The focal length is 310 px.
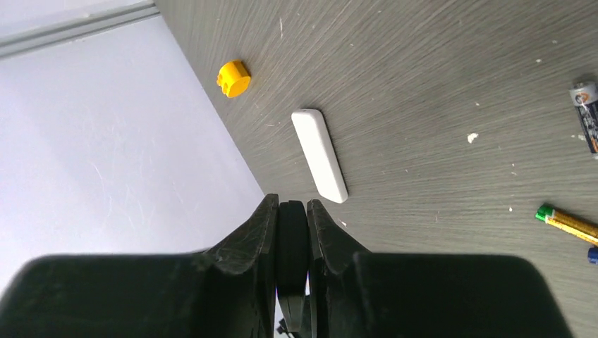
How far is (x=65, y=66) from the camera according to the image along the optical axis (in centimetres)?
68.6

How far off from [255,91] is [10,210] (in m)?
0.578

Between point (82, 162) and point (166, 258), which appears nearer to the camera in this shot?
point (166, 258)

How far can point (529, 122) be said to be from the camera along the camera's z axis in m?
0.190

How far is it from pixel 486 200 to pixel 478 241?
0.050m

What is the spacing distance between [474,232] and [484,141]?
9.4cm

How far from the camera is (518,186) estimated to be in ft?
0.709

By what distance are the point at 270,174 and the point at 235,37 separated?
0.281 metres

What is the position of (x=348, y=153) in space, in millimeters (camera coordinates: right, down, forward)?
(57, -20, 371)

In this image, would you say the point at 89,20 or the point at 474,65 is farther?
the point at 89,20

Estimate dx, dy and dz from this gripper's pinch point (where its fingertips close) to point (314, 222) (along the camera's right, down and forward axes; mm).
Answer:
(8, 2, -42)

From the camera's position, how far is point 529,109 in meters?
0.186

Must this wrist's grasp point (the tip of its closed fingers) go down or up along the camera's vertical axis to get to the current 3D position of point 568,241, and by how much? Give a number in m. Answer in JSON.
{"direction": "down", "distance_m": 0.033}

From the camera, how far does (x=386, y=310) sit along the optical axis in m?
0.031

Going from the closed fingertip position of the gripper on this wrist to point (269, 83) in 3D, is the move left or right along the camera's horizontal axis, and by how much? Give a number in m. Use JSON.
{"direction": "left", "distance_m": 0.042}

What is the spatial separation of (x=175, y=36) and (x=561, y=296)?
2.609 ft

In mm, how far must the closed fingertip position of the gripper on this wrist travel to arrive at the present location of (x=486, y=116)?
155

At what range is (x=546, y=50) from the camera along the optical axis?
0.165m

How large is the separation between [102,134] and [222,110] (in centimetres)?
28.7

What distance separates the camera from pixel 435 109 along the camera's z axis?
9.48 inches

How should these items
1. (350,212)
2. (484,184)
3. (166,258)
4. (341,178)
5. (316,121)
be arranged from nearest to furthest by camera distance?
(166,258), (484,184), (316,121), (341,178), (350,212)

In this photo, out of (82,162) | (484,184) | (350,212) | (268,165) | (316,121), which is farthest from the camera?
(82,162)

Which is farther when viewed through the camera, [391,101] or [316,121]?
[316,121]

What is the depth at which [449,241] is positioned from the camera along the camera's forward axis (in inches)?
11.93

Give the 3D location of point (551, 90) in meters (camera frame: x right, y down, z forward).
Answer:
(0.143, -0.046, 0.172)

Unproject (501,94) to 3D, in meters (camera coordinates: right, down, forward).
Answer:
(0.129, -0.049, 0.194)

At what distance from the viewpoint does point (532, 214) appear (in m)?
0.218
